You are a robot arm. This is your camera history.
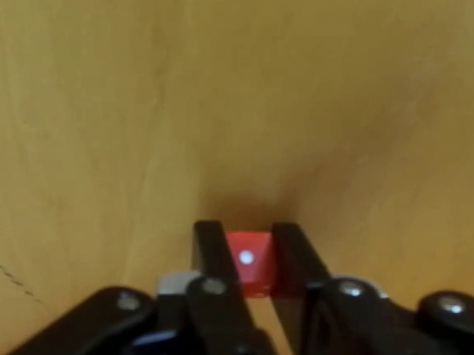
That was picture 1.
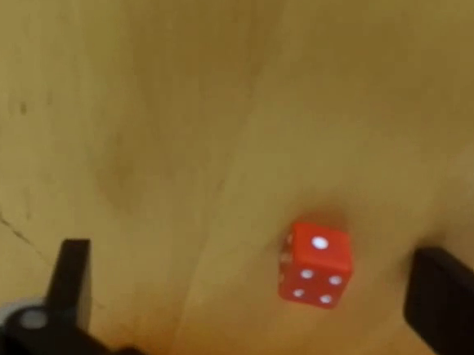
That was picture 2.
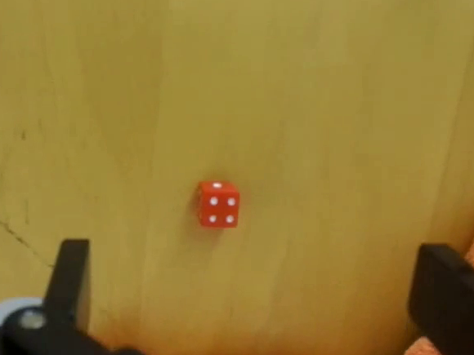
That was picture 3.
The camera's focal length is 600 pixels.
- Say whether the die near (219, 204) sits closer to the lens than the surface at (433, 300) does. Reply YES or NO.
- NO
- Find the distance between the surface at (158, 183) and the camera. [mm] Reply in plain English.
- The surface at (158, 183) has a depth from the camera of 254 mm.
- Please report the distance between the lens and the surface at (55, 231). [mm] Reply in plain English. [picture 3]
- The z-distance from the camera to the surface at (55, 231) is 250 mm.
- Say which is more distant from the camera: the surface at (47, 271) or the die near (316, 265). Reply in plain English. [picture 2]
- Of the surface at (47, 271) and the die near (316, 265), the one farther from the camera is the surface at (47, 271).
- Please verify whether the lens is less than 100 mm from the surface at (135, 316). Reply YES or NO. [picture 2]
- NO
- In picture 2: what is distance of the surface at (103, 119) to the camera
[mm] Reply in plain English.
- The camera is separated from the surface at (103, 119) by 149 mm.
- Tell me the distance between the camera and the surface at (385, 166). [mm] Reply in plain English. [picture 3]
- Measured from the camera, the surface at (385, 166) is 272 mm away.
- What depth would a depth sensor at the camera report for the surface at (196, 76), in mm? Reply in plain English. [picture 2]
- In camera coordinates, the surface at (196, 76) has a depth of 141 mm.
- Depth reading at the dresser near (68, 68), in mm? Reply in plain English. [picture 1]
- Along the camera's viewing axis, the dresser near (68, 68) is 152 mm out.
